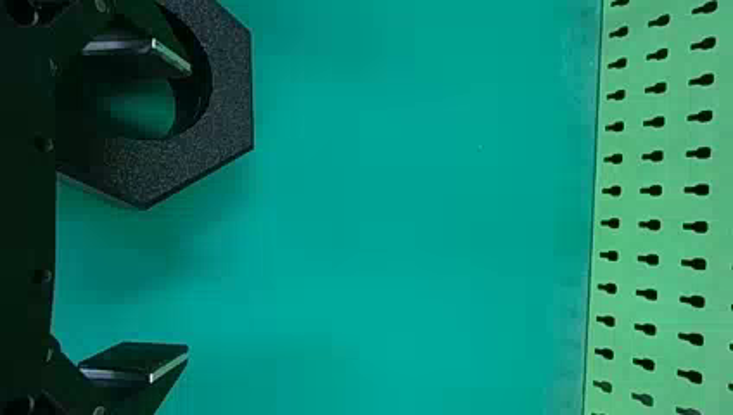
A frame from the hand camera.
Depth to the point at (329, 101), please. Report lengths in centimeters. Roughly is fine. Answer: 40cm.
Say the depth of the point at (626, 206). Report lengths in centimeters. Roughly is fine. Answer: 56cm.
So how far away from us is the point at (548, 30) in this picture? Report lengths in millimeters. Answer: 545mm.
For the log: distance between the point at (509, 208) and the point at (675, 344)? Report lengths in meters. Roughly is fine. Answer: 0.29m.
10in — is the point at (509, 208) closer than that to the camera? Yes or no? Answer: No.
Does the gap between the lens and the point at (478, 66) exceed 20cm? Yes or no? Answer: Yes.
